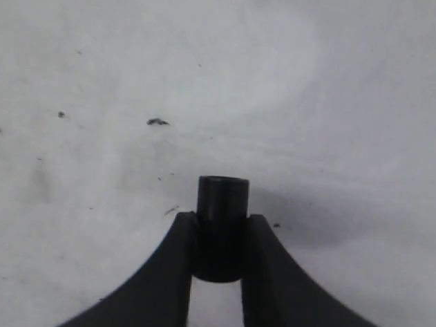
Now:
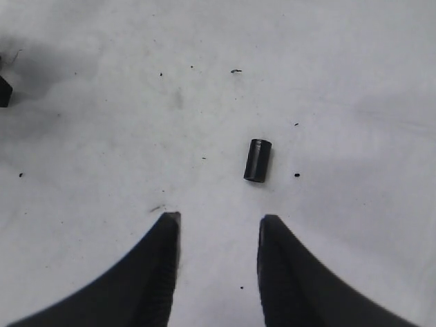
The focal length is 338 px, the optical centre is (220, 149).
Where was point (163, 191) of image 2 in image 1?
out of view
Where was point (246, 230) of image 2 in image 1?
out of view
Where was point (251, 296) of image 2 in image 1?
out of view
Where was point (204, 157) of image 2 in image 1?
hidden
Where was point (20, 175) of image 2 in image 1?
out of view
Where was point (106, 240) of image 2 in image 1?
out of view
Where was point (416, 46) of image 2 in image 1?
out of view
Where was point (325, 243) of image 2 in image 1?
out of view
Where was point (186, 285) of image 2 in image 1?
out of view
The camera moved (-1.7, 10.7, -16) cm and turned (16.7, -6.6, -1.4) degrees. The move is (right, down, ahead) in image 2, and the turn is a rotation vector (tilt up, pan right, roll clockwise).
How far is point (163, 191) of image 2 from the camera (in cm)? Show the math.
Same point in image 1: out of view, so can't triangulate
Estimated depth ≈ 29.8 cm
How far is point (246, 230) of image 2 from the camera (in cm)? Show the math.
Same point in image 1: out of view, so can't triangulate
Estimated depth ≈ 28.5 cm
